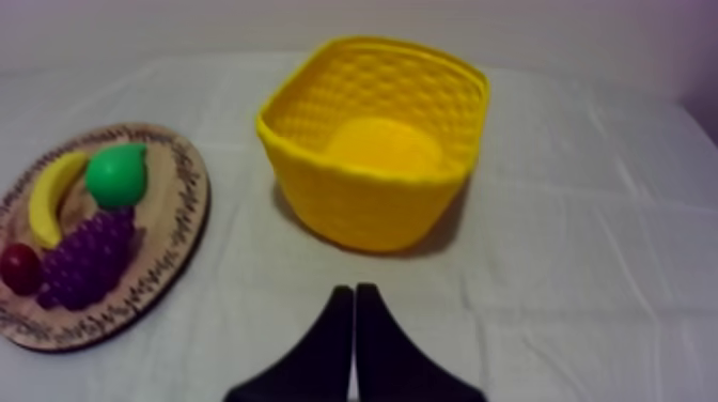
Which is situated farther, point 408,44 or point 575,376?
point 408,44

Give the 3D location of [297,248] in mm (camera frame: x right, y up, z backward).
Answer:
(-66, -41, -370)

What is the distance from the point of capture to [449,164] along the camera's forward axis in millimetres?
428

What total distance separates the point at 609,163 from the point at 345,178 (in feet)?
1.31

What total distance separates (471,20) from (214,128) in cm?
41.6

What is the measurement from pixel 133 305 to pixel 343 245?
7.76 inches

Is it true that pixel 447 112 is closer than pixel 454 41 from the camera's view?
Yes

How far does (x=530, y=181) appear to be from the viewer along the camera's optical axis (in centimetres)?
45.5

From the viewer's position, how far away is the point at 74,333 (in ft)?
0.91

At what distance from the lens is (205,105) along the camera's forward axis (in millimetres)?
512

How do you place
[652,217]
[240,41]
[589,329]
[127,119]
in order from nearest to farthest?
[589,329] → [652,217] → [127,119] → [240,41]

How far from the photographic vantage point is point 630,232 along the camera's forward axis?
0.41 m

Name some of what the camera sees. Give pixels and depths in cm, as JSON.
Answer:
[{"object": "board", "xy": [185, 258], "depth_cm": 33.8}, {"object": "red fruit", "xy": [22, 267], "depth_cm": 28.7}, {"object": "grapes", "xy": [88, 258], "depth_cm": 28.8}, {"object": "banana", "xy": [47, 197], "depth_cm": 34.7}, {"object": "basket", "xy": [363, 209], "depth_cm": 31.9}, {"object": "pear", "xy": [116, 173], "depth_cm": 36.1}]

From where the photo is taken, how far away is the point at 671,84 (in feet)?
2.12

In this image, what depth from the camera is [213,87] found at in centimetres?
54.3

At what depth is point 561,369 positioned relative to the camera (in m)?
0.30

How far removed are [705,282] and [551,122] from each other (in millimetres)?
308

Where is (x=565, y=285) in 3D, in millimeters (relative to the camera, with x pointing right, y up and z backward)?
(186, -80, -361)
